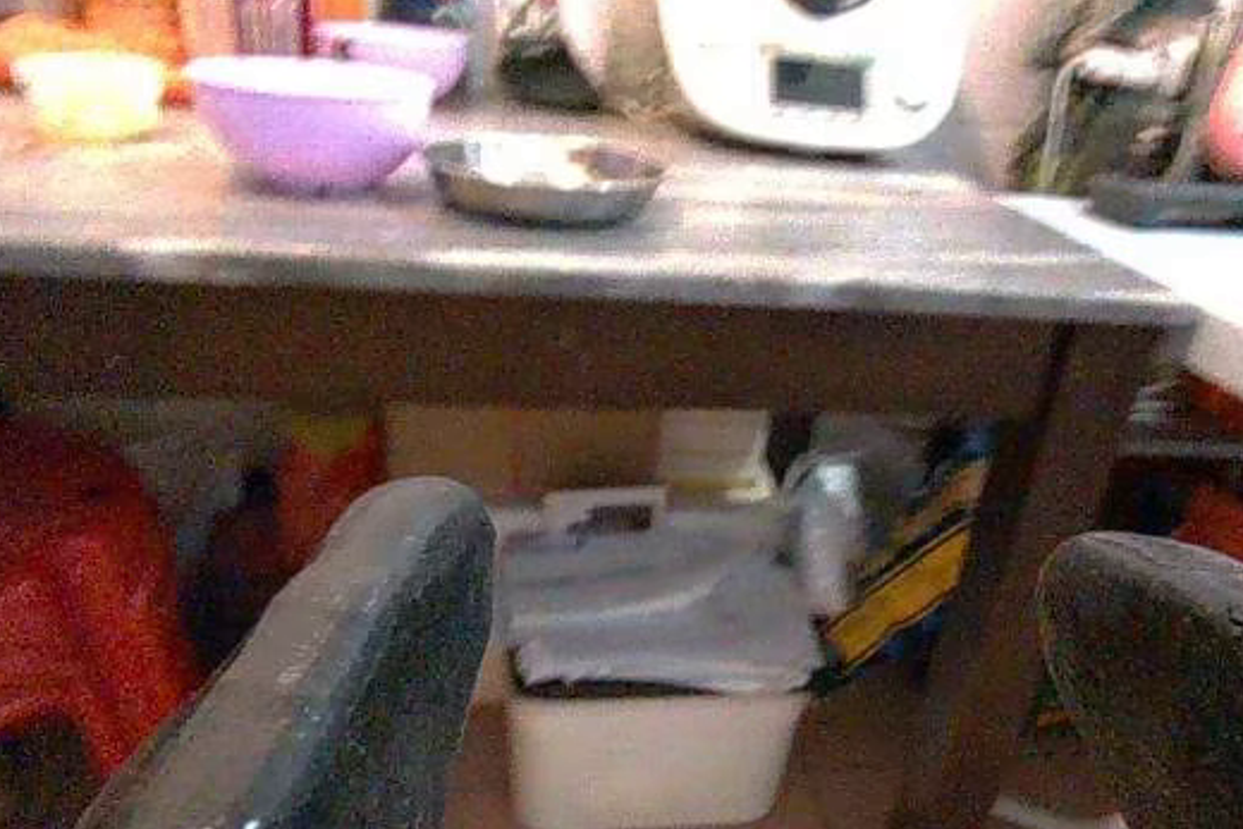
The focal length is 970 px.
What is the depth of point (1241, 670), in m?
0.07
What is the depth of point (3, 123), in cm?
68.2
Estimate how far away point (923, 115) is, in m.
0.91
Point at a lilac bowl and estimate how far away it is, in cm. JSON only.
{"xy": [338, 146], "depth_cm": 56.8}
